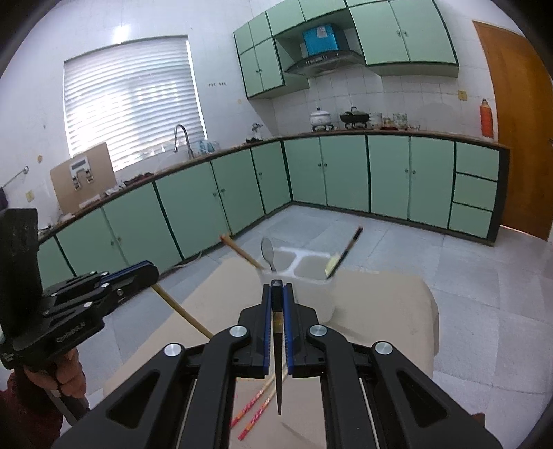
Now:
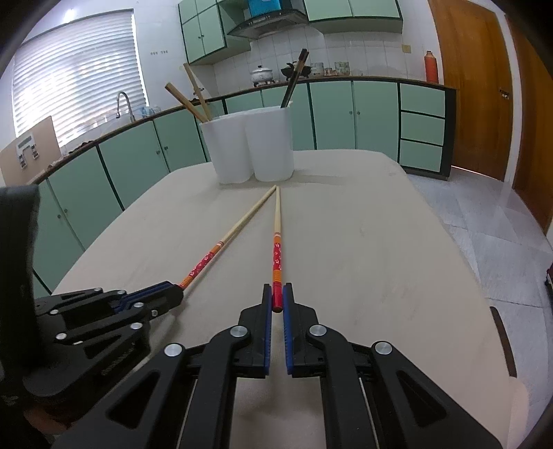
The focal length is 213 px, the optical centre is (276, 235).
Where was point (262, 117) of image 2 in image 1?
[309, 284]
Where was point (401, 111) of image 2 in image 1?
[456, 172]
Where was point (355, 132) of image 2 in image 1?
[409, 192]
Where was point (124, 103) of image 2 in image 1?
[182, 134]
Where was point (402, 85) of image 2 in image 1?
[458, 144]
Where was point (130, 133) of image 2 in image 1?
[187, 173]
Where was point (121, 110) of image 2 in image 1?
[178, 141]
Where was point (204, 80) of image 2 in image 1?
[263, 115]
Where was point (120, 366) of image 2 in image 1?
on the gripper
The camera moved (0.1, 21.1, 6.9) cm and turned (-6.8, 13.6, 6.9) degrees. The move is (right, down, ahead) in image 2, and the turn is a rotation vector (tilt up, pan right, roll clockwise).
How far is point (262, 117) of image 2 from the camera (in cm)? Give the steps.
In image 1: (309, 284)
Lens distortion: too large to triangulate
Estimated depth: about 27.8 cm
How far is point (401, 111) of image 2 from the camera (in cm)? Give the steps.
In image 1: (456, 172)
Lens distortion: too large to triangulate
Estimated depth: about 117.7 cm
